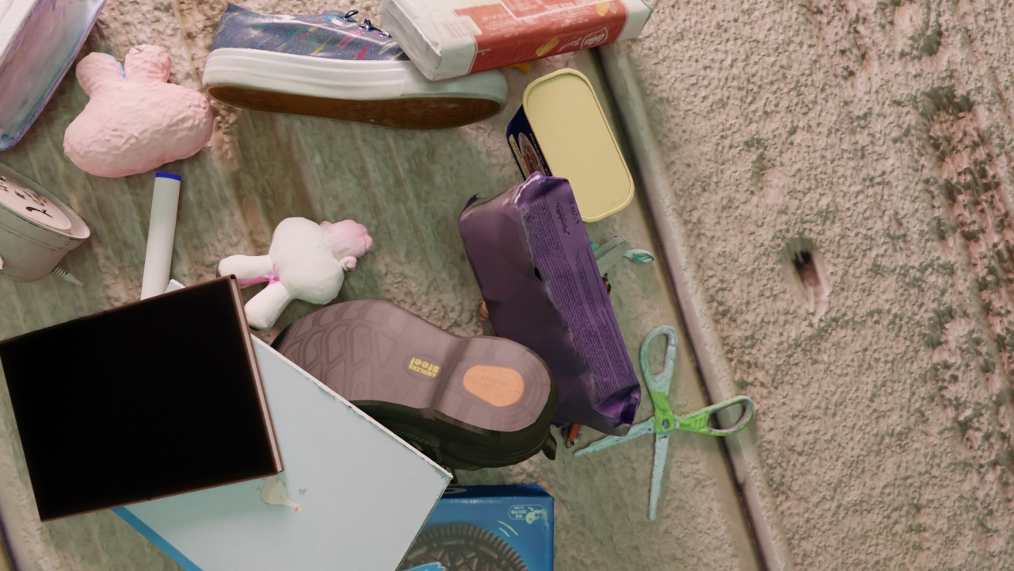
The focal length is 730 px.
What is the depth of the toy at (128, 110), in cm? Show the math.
Edge pixels: (65, 130), (212, 129)
Physical size ≈ 11.4 cm
Size in pixels = √((212 − 65)² + (130 − 129)²) = 147 px
Distance = focal length × physical size / size in pixels = 730 × 11.4 / 147 = 56.6 cm
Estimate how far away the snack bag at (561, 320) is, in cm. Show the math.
Edge pixels: (526, 180), (617, 435)
Physical size ≈ 20.9 cm
Size in pixels = √((617 − 526)² + (435 − 180)²) = 271 px
Distance = focal length × physical size / size in pixels = 730 × 20.9 / 271 = 56.3 cm
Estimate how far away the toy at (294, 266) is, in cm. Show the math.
Edge pixels: (244, 312), (370, 236)
Physical size ≈ 11.7 cm
Size in pixels = √((370 − 244)² + (312 − 236)²) = 147 px
Distance = focal length × physical size / size in pixels = 730 × 11.7 / 147 = 58.1 cm
